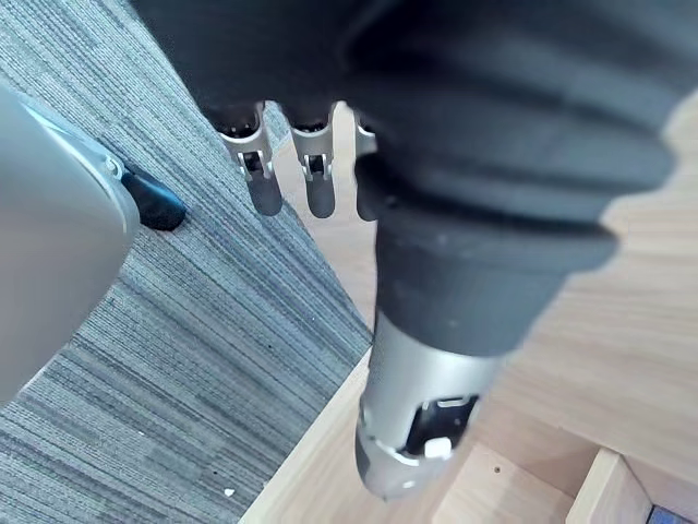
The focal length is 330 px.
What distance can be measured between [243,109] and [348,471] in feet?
2.261

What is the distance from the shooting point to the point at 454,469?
75.3 centimetres

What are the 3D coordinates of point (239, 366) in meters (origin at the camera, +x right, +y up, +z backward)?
(-0.210, -0.165, -0.582)

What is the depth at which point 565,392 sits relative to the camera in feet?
1.011

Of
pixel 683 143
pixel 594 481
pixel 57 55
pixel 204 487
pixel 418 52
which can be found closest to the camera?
pixel 418 52

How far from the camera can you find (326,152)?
0.143 metres

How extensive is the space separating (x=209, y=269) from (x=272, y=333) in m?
0.158

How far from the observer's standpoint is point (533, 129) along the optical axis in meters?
0.032

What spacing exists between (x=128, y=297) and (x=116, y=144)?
0.222 metres

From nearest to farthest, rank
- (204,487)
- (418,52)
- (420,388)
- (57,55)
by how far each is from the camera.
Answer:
(418,52)
(420,388)
(57,55)
(204,487)

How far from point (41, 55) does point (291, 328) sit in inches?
20.74

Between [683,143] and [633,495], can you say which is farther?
[633,495]

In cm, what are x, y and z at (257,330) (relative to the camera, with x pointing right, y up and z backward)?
(-18.2, -10.4, -59.4)

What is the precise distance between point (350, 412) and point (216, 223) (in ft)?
1.384

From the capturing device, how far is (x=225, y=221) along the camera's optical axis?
55.6 centimetres

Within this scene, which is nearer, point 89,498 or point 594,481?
point 594,481

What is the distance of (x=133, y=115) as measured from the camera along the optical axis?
484mm

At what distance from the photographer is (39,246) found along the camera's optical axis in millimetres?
154

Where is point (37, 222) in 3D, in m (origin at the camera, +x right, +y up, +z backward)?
(-0.148, 0.023, -0.152)

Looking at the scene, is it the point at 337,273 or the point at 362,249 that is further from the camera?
the point at 337,273

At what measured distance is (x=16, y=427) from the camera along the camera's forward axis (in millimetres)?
440

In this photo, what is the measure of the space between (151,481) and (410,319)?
665 millimetres

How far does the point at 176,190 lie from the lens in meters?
0.518
